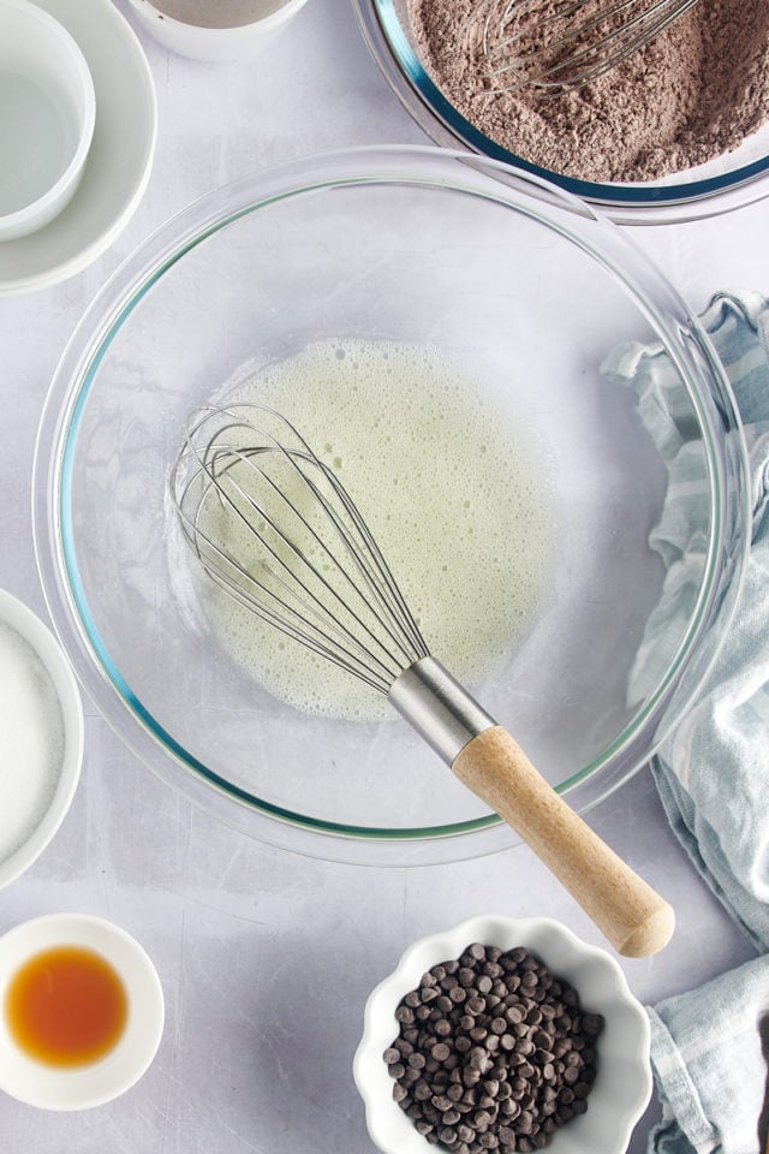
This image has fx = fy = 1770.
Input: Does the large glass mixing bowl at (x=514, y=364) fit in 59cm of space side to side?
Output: yes
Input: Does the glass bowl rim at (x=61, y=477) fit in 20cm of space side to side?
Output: no
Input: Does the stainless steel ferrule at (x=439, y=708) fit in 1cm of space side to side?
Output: no
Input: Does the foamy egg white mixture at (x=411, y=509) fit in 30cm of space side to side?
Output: yes
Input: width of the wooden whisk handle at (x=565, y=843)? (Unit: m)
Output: 0.018m, roughly.
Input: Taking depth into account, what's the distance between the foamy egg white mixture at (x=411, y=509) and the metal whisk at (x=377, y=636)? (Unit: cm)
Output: About 5.0cm, straight-line.
